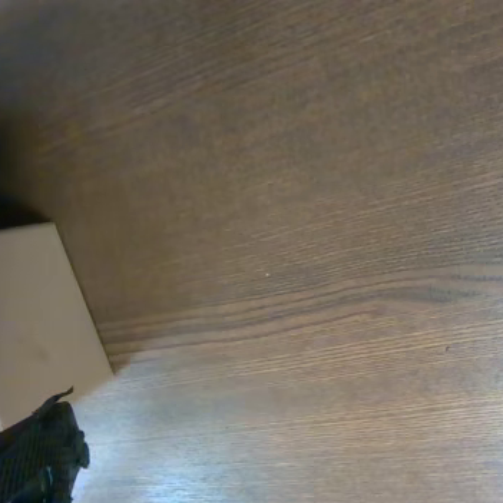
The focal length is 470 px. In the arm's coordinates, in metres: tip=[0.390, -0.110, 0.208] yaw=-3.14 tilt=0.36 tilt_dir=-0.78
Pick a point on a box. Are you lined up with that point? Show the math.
Box: at (6, 284)
Going straight down, the gripper lands at: (397, 253)
Offset right in the picture: about -0.256 m
Offset up in the picture: about -0.025 m
Picture right, in the arm's axes = (cos(yaw), sin(yaw)) = (cos(-3.14), sin(-3.14)) = (-1.000, -0.002)
Picture up, in the arm's axes = (-sin(yaw), cos(yaw)) = (0.002, -1.000)
Move = offset right * picture right + offset up * picture up = -0.256 * (-1.000, -0.002) + (-0.025) * (0.002, -1.000) = (0.256, 0.026) m
Target = tip + move = (0.390, -0.110) + (0.256, 0.026) = (0.646, -0.084) m
Distance to move = sqrt(0.256^2 + 0.026^2) = 0.257 m
Lined up (within 0.02 m)? 0.257 >= 0.02, so no
